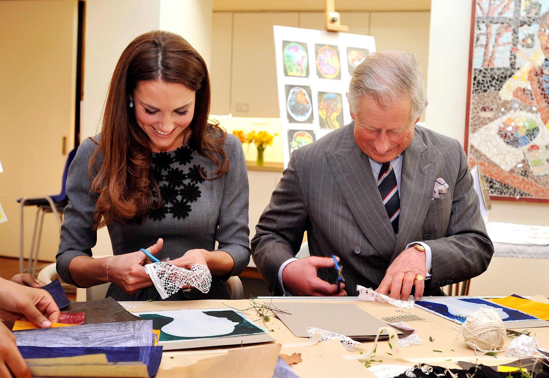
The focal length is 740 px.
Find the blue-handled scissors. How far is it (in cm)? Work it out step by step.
Position in the image: (339, 273)
Edges: (334, 254), (340, 292)
Apparent span = √((340 - 334)² + (292 - 254)²) = 38 px
True span ≈ 9.2 cm
Depth = focal length × true span / apparent span = 740 × 9.2 / 38 = 179.2 cm
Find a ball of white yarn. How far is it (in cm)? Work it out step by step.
Position in the image: (484, 331)
Edges: (467, 317), (504, 349)
Apparent span = √((504 - 467)² + (349 - 317)²) = 49 px
True span ≈ 9.5 cm
Depth = focal length × true span / apparent span = 740 × 9.5 / 49 = 143.5 cm
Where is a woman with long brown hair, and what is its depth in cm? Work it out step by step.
Position in the image: (157, 178)
Edges: (146, 299), (170, 33)
Apparent span = √((170 - 146)² + (299 - 33)²) = 267 px
True span ≈ 69.0 cm
Depth = focal length × true span / apparent span = 740 × 69.0 / 267 = 191.2 cm
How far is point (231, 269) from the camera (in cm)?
188.8
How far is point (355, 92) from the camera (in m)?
1.898
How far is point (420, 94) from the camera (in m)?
1.876
